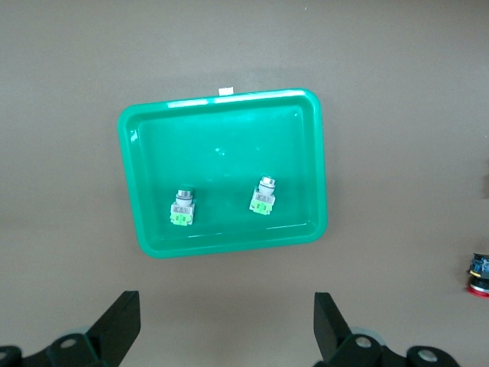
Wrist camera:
- is the green tray thinner than 70 cm across
1) Yes 2) No
- 1)
- Give the depth of the green tray relative to the camera.
1) 51.2 cm 2) 106.7 cm 3) 24.6 cm 4) 11.8 cm
- 1)
